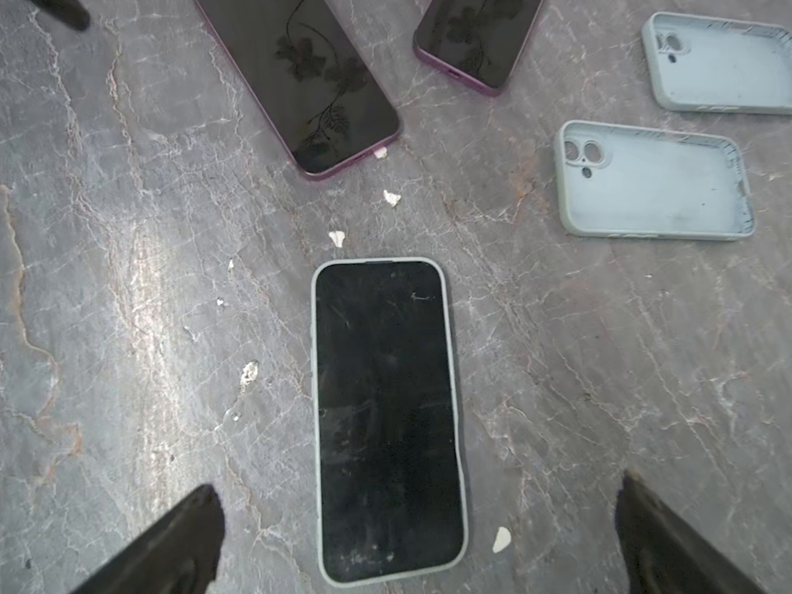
**Report x, y, z in inches for the purple-rimmed phone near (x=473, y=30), relative to the camera, with axes x right, y down, z forward.**
1.6, -6.5, 10.9

